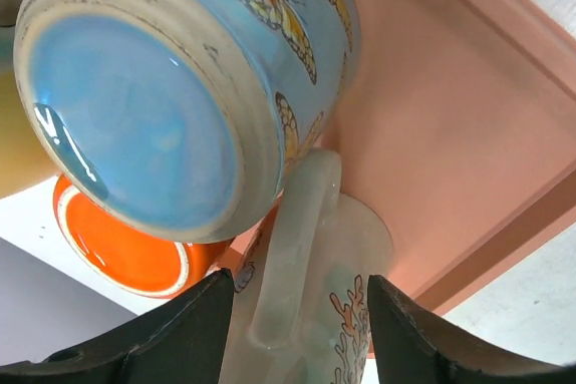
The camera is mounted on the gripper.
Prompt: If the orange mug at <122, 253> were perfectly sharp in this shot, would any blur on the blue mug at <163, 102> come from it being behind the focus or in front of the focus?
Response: In front of the focus.

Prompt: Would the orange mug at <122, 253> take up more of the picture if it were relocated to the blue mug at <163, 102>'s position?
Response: Yes.

